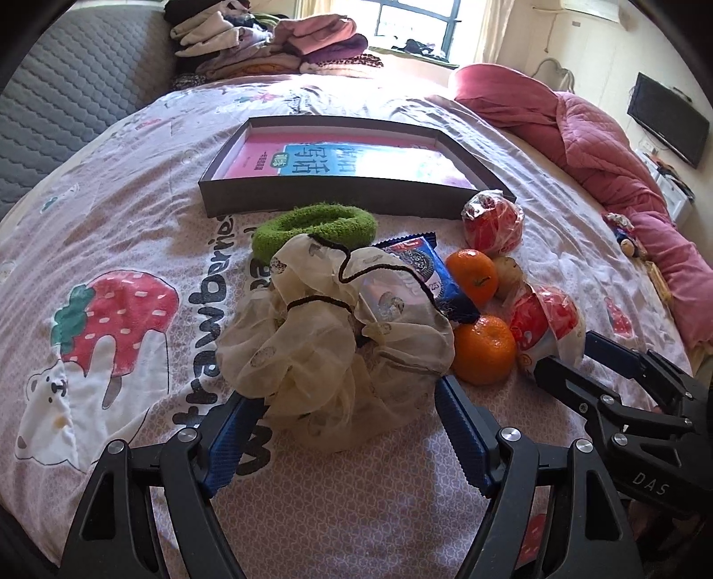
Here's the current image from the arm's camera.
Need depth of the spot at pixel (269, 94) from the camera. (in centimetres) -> 49.5
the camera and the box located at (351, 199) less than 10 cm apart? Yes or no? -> No
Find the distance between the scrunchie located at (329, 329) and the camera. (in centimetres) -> 9.3
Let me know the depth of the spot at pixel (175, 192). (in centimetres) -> 22.3
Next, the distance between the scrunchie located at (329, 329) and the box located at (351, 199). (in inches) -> 6.1
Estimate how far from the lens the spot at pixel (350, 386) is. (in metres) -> 0.098
